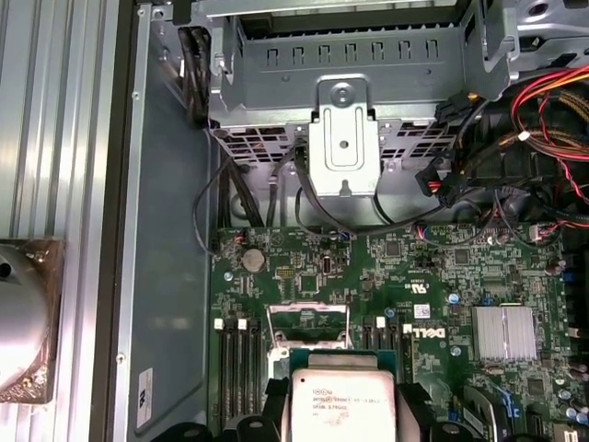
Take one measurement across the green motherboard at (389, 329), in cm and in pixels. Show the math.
True size: about 29.5 cm
Edge pixels: (210, 327), (566, 332)
Apparent size = sqrt((566 - 210)^2 + (332 - 327)^2) = 356 px
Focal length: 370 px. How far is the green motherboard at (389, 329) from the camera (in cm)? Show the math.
Distance = focal length * true size / apparent size = 370 * 29.5 / 356 = 30.7 cm
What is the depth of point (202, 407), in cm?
30.7
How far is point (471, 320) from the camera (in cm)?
30.4
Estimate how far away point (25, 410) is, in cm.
35.4
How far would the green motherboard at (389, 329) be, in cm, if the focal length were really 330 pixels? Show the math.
Distance = focal length * true size / apparent size = 330 * 29.5 / 356 = 27.3 cm
